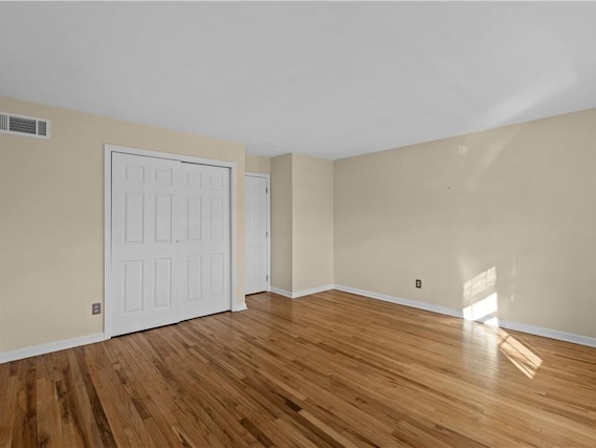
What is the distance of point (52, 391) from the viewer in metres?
2.15

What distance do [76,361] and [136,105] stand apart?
245cm

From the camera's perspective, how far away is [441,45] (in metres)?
1.95

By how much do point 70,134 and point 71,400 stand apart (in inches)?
95.2

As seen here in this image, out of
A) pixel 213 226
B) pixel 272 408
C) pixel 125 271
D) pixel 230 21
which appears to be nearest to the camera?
pixel 230 21

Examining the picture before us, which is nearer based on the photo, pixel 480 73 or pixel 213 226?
pixel 480 73

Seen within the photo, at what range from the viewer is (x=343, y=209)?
5.41m

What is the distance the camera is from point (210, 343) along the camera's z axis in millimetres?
3054

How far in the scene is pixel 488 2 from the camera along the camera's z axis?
1.58 metres

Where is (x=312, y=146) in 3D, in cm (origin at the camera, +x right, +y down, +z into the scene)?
(22, -117, 451)

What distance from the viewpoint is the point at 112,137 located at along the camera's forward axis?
317 centimetres

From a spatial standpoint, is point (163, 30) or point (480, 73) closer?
point (163, 30)

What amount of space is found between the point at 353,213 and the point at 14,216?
443cm

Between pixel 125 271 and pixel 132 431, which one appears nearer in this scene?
pixel 132 431

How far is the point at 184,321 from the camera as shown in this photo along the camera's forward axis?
3.70 metres

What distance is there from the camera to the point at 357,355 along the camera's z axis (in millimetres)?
2856

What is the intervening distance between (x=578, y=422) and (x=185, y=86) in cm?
368

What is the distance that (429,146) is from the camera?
14.1 ft

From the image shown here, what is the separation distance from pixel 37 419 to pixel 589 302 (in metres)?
4.83

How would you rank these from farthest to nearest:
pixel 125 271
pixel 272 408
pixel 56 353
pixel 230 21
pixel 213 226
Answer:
pixel 213 226, pixel 125 271, pixel 56 353, pixel 272 408, pixel 230 21

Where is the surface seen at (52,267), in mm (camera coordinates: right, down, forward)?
(-2396, 420, 2799)

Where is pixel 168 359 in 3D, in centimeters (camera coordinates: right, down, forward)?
(-120, 125, 270)

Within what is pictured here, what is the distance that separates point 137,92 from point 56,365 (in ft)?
8.24
